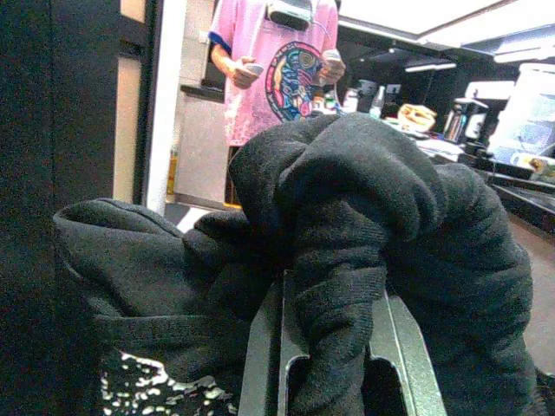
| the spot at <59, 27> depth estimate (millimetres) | 233 |
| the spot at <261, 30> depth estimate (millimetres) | 1130 |
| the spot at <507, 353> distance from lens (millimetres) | 98 |
